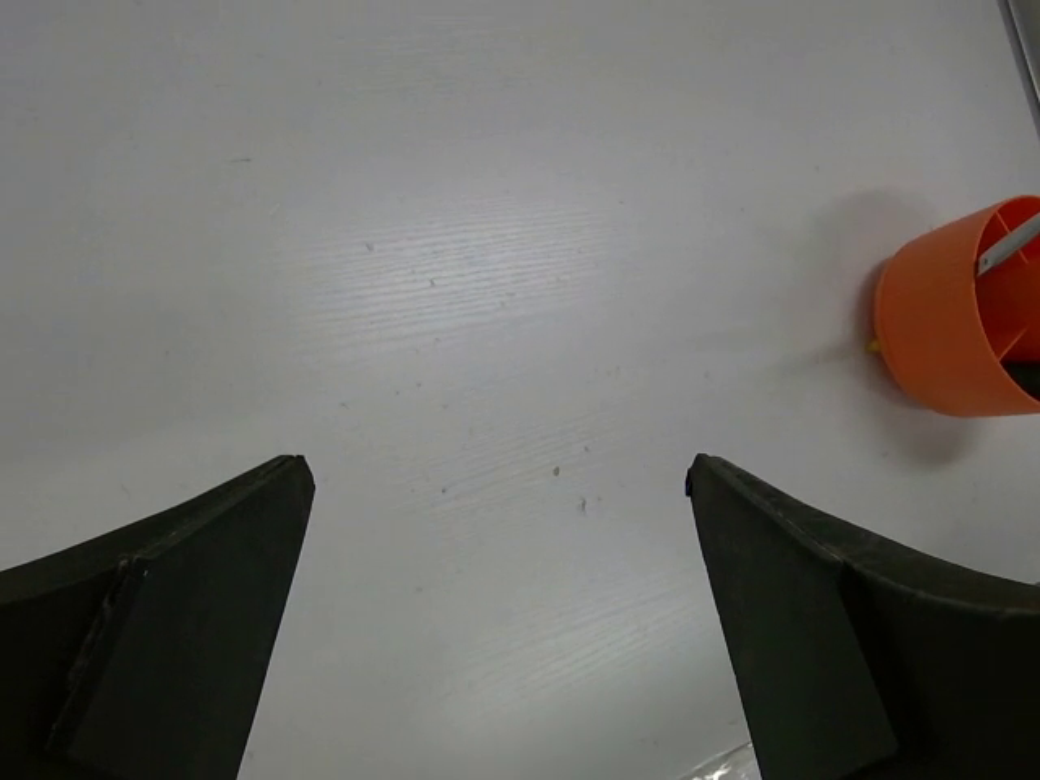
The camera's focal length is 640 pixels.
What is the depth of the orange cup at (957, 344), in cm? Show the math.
Physical size ≈ 13.6 cm
Edge pixels: (957, 221), (957, 415)
Size in pixels = 415 − 221 = 194 px
Distance = focal length × physical size ÷ size in pixels = 640 × 13.6 ÷ 194 = 44.9 cm
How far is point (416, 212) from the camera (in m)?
0.379
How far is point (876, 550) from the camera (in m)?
0.089
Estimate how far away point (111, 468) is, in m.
0.310
